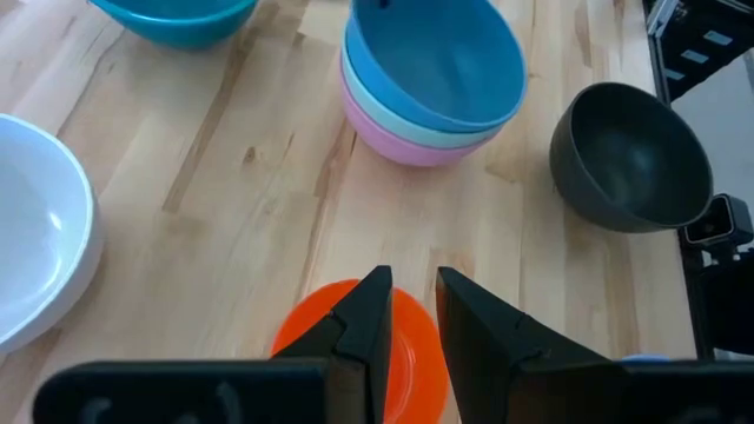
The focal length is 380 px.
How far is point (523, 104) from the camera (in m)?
0.429
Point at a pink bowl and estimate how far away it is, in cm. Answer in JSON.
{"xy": [404, 152], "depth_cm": 29.6}
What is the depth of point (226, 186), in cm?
31.2
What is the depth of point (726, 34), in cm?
61.5
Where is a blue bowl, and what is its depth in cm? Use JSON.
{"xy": [438, 60], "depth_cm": 34.3}
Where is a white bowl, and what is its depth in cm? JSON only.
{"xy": [51, 230], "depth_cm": 25.9}
